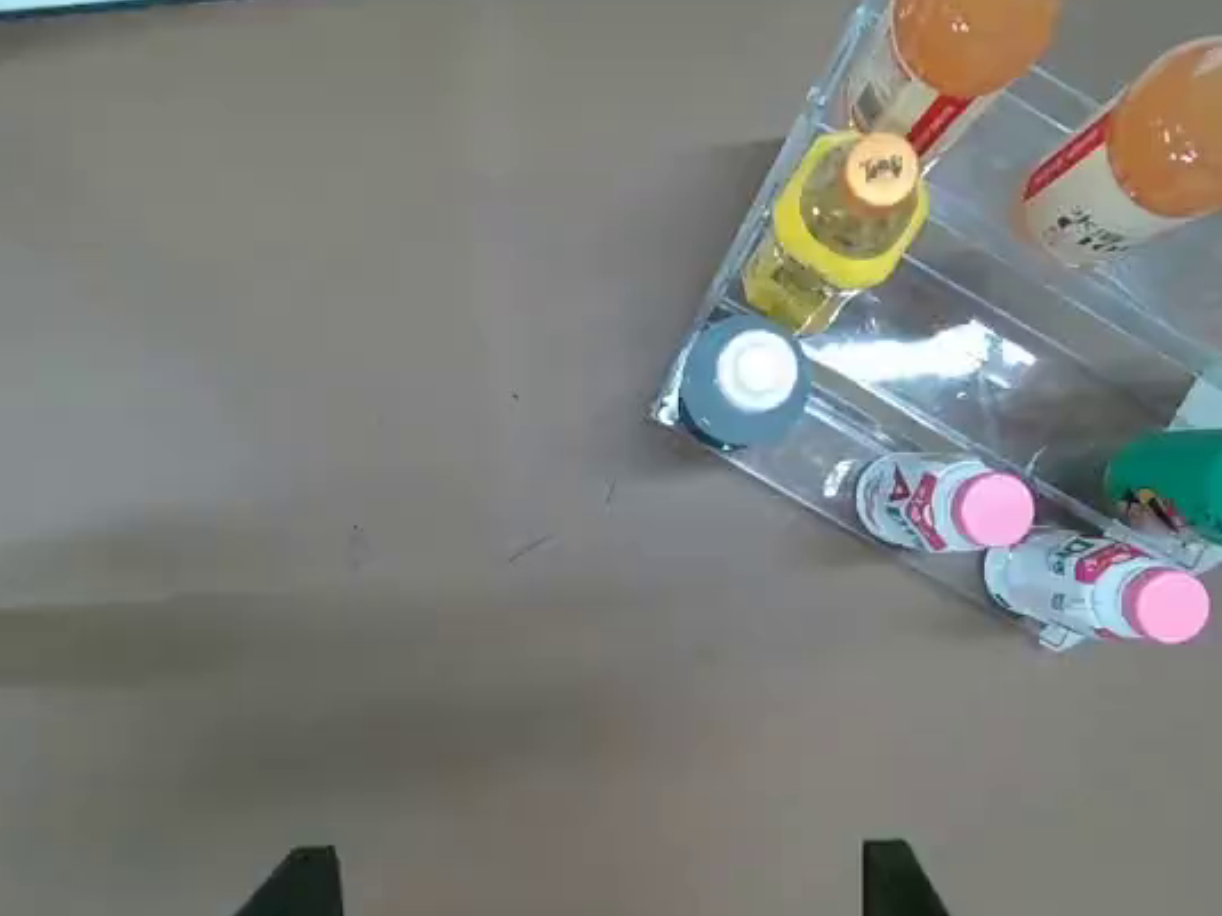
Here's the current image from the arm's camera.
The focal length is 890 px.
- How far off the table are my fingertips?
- 50.5 centimetres
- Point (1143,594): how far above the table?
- 19.6 centimetres
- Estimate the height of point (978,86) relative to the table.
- 29.5 centimetres
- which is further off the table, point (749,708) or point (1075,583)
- point (1075,583)
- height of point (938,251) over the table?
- 7.9 centimetres
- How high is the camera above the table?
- 65.6 centimetres
